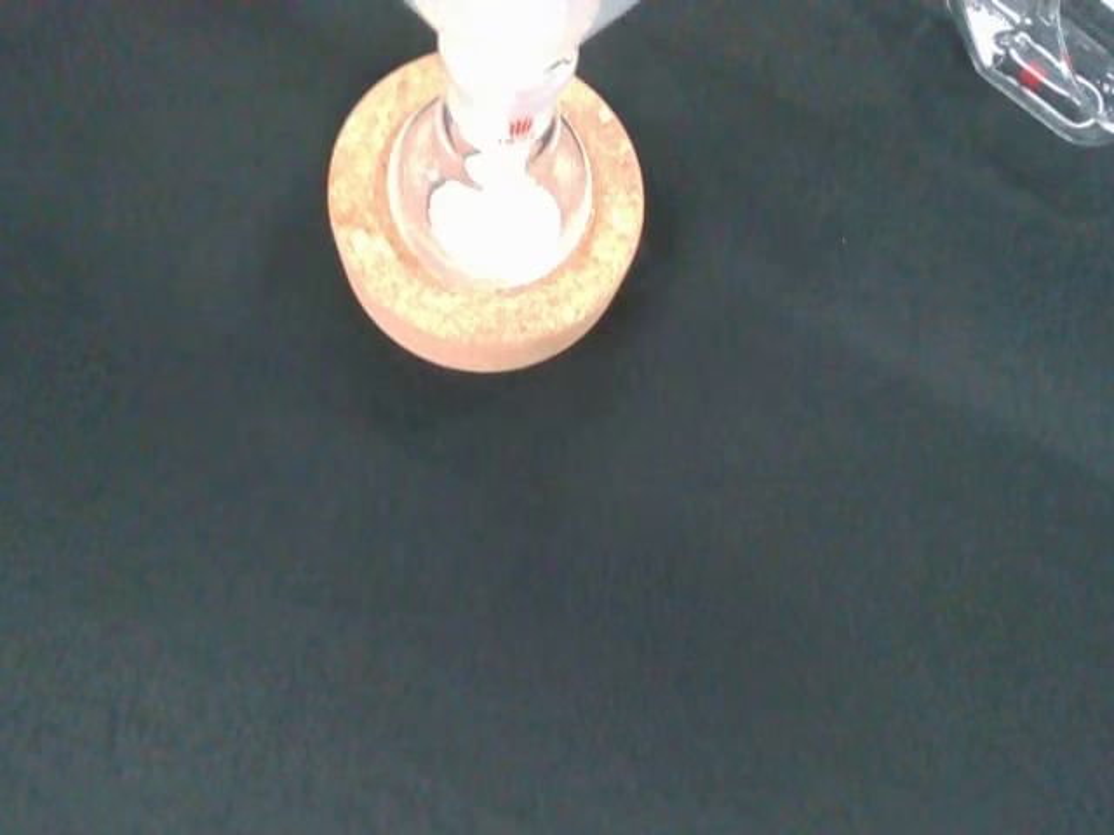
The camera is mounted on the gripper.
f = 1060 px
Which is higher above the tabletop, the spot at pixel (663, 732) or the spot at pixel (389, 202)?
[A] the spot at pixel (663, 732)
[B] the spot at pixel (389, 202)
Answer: B
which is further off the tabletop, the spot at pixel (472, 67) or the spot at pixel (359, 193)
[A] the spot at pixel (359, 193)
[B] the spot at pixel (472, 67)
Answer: B
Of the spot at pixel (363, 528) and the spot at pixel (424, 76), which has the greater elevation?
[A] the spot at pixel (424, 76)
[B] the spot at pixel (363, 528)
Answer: A
